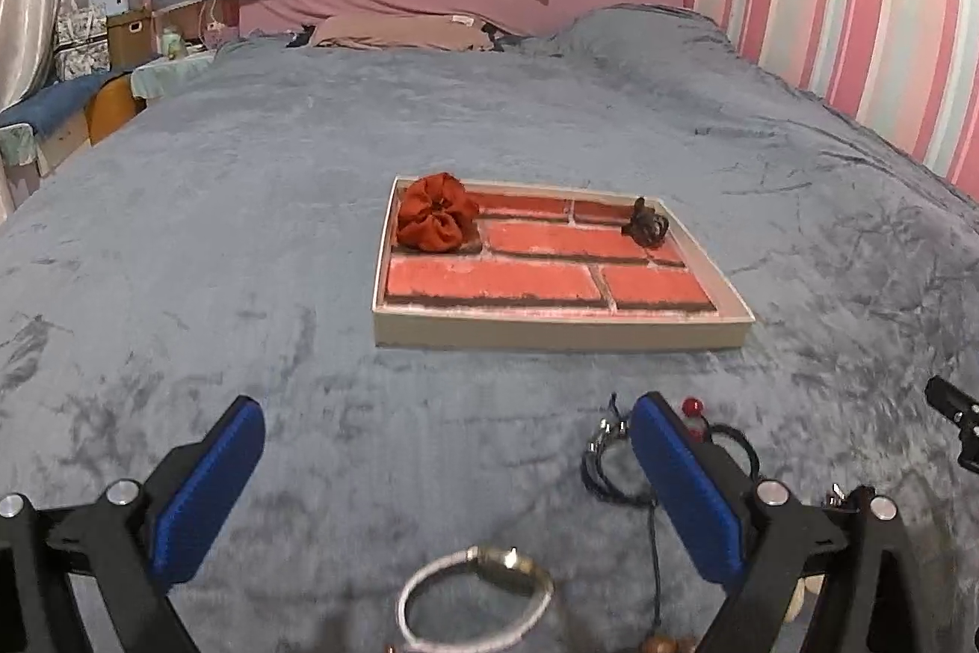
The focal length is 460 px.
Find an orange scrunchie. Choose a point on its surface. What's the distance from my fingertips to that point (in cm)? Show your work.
Where the fingertips would meet: pixel (444, 382), depth ≈ 13.1 cm
Orange scrunchie: pixel (437, 221), depth ≈ 44.7 cm
Forward = object depth − fingertip depth = 44.7 − 13.1 = 31.6 cm
Right of the fingertips ≈ -0.8 cm
Down from the fingertips ≈ -7.4 cm
Total distance = √(forward² + right² + down²) = √(31.6² + (-0.8)² + (-7.4)²) = 32.5 cm
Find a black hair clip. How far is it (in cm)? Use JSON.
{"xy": [646, 223], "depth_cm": 48.9}
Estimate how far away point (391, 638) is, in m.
0.170
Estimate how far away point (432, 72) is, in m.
1.135
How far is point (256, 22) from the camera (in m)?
1.639
